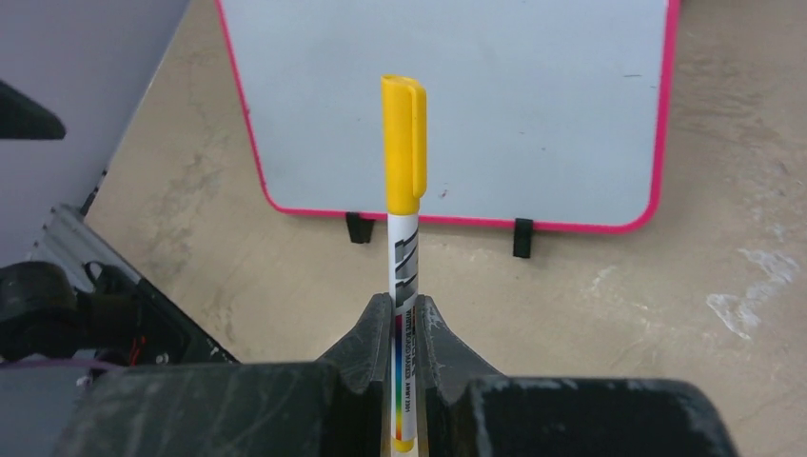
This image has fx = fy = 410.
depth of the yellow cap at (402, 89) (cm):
11.6
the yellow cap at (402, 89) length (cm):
4.0
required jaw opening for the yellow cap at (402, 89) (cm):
1.2
